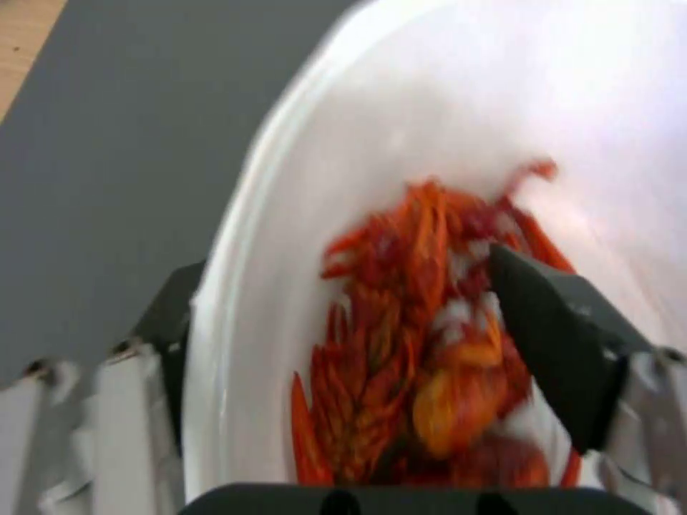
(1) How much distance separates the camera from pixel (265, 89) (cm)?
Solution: It's 21 cm away.
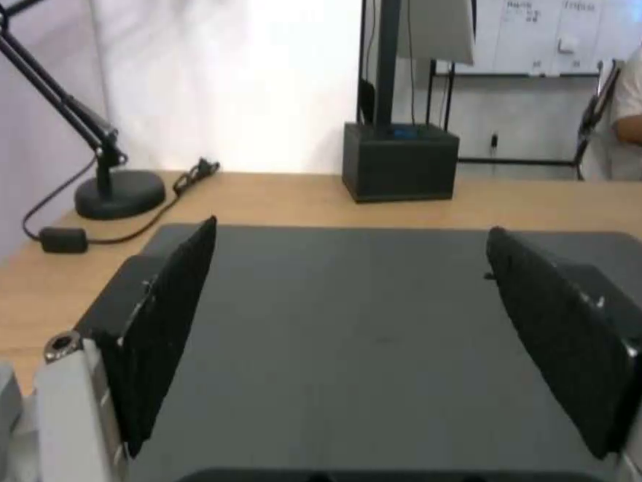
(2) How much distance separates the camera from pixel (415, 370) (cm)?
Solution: It's 34 cm away.
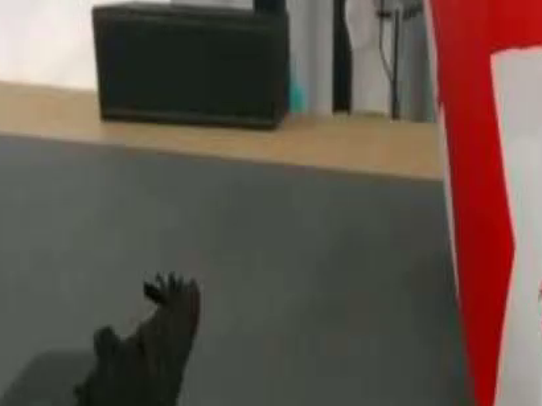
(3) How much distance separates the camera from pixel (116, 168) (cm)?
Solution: It's 61 cm away.
